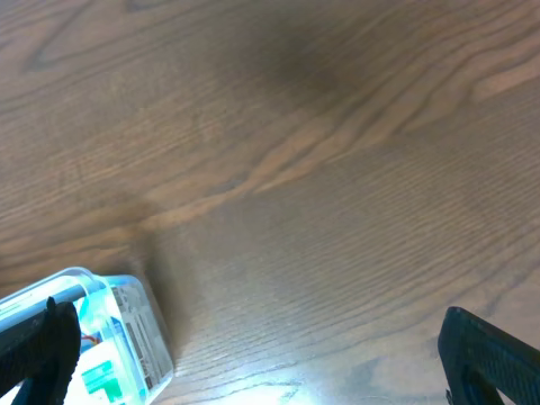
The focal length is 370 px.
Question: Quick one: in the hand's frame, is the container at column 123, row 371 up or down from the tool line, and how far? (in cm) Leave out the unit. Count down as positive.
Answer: 17.5

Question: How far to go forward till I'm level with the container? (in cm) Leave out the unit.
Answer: 13.6

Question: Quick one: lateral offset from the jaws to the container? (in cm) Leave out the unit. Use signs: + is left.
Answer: 11.0

